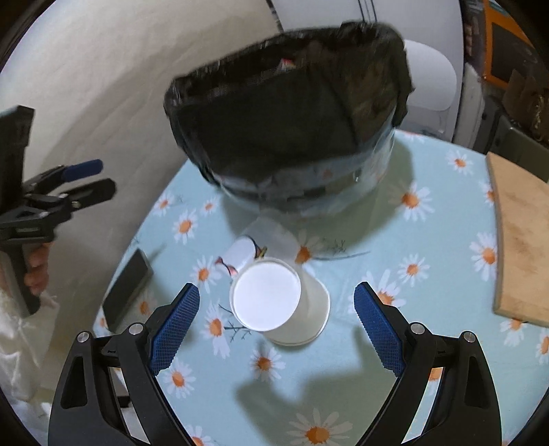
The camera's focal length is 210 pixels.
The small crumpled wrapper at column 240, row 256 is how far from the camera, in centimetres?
18.5

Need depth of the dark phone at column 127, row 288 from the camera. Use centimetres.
29.6

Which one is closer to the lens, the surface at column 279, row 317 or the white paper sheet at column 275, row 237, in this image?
surface at column 279, row 317

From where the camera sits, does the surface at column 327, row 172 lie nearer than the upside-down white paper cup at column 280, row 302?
nope

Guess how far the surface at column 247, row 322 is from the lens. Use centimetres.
13.1

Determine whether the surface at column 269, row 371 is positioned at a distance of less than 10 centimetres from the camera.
nope

